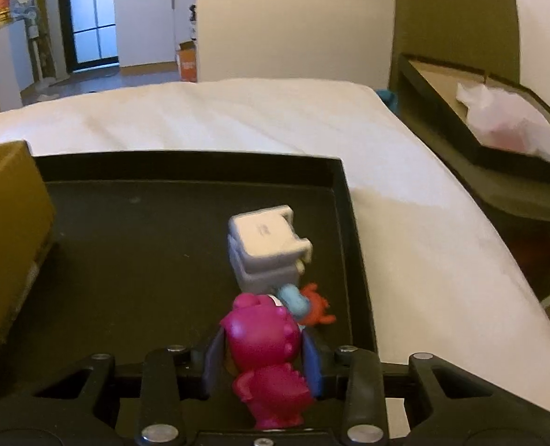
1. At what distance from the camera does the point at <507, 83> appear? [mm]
It's 679mm away.
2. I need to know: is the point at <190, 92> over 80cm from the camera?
no
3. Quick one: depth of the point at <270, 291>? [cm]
About 22.2cm from the camera.
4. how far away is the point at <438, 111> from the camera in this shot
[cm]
About 52.5cm from the camera.
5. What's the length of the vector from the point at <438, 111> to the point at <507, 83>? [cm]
37.6cm or so.
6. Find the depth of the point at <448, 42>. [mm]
658mm from the camera.
